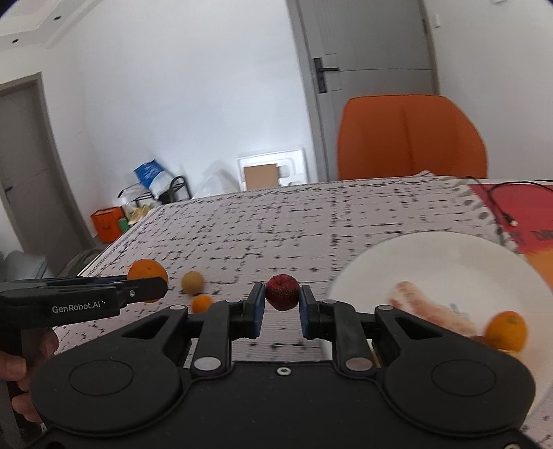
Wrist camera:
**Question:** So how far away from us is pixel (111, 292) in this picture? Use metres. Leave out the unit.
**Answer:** 0.14

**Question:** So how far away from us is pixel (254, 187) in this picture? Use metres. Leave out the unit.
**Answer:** 1.77

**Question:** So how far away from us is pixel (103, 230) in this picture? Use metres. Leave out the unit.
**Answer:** 2.16

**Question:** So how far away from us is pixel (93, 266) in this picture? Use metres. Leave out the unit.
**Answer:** 0.38

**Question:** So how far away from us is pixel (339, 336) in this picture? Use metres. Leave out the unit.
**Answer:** 0.07

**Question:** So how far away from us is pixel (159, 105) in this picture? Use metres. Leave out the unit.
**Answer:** 1.64

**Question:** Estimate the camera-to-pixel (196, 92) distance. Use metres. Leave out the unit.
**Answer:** 1.57

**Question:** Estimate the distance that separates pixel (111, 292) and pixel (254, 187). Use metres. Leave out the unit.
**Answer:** 1.67

